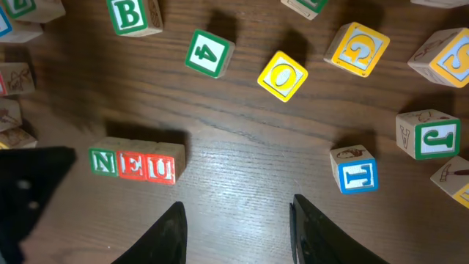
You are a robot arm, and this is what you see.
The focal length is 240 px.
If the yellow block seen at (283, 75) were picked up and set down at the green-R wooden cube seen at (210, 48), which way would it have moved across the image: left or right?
left
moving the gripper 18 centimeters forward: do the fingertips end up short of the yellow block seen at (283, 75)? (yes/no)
no
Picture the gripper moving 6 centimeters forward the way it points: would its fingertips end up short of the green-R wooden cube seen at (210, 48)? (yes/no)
yes
